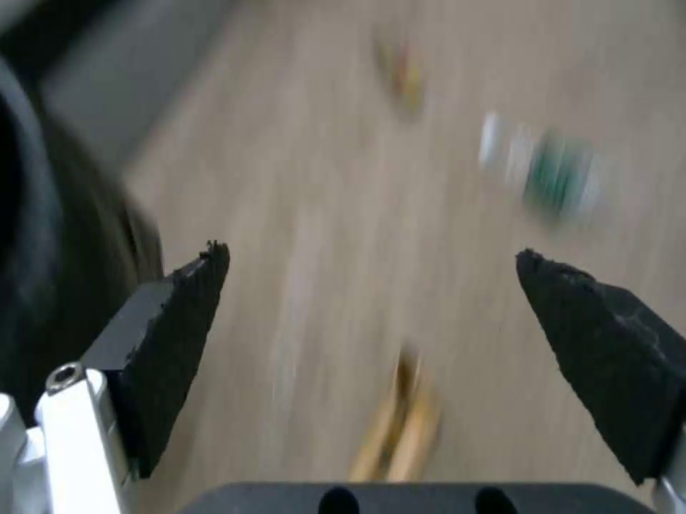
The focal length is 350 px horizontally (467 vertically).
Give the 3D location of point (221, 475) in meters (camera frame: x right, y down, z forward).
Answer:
(-0.146, 0.197, 0.417)

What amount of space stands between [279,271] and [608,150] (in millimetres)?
513

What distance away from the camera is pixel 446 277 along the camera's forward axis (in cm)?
47.3

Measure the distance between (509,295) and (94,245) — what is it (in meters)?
0.43

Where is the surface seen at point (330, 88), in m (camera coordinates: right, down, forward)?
(-0.027, -0.279, 0.752)

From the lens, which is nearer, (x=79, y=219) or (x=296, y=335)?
(x=79, y=219)

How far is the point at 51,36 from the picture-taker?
0.64 metres

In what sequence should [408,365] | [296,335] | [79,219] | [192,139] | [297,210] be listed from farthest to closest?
[192,139] → [297,210] → [296,335] → [408,365] → [79,219]

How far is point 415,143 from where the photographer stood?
24.04 inches

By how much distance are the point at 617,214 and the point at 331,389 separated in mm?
416

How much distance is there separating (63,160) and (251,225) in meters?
0.41

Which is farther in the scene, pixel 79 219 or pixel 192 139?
pixel 192 139

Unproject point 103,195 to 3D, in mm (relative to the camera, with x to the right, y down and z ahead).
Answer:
(-161, -32, 231)

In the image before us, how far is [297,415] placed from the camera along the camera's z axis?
1.410 ft

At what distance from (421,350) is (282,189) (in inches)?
13.34

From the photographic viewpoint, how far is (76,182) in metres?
0.20

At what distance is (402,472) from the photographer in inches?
13.50

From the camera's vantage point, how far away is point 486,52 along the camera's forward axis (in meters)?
0.69

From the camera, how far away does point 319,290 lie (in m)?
0.51

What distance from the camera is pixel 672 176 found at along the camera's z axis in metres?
0.46

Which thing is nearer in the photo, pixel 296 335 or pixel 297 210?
pixel 296 335

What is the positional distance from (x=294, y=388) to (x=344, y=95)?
47.9cm

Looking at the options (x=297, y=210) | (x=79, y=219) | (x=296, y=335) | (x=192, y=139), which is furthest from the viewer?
(x=192, y=139)
